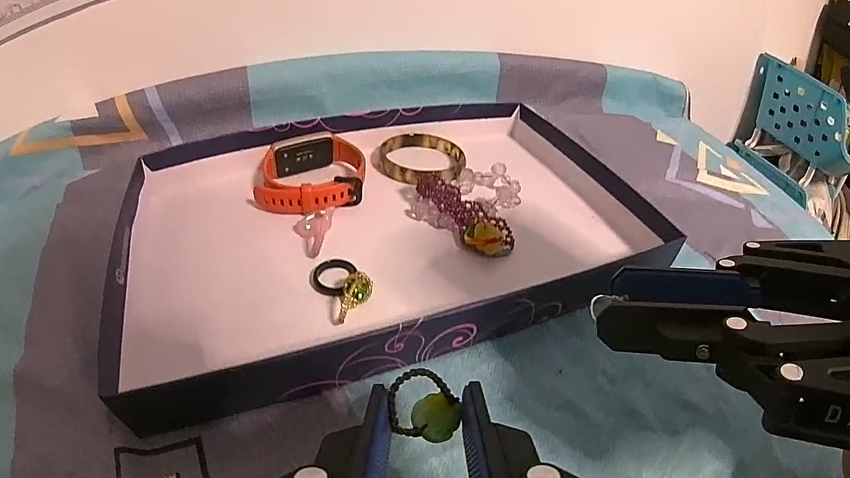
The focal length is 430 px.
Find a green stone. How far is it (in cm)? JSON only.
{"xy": [437, 417], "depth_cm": 12.0}
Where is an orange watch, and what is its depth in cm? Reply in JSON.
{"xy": [299, 155], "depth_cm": 26.0}
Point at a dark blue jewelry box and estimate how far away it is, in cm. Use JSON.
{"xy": [226, 392], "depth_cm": 13.8}
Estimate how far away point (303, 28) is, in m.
0.318
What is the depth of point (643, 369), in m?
0.186
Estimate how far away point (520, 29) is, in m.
0.397
